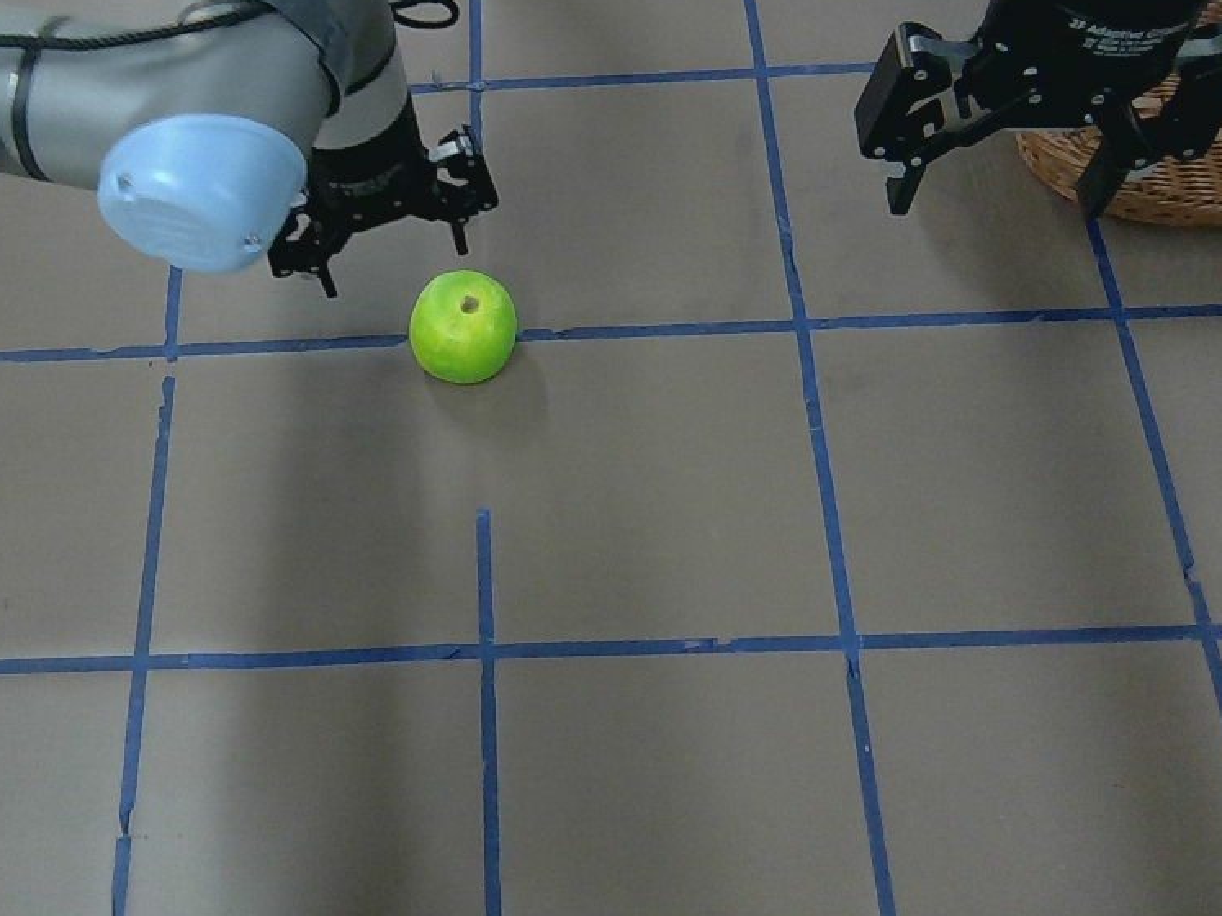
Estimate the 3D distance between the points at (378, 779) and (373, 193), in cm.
38.6
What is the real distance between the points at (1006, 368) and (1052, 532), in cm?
12.4
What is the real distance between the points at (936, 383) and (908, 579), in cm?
15.2
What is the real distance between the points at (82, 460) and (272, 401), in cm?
14.9
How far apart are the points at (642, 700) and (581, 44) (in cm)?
55.0
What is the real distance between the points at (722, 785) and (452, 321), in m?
0.36
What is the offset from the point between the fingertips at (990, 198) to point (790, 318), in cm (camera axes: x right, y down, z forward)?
-1.0, 5.0, 30.3
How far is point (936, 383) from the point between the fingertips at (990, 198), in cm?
30.8
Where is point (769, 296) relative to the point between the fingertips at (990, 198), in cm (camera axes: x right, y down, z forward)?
-2.4, 3.3, 31.3
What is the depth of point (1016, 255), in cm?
88.6
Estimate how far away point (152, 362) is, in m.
0.89
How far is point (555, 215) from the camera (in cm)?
92.5
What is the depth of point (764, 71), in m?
0.97
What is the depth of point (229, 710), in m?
0.78
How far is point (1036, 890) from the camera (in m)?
0.71
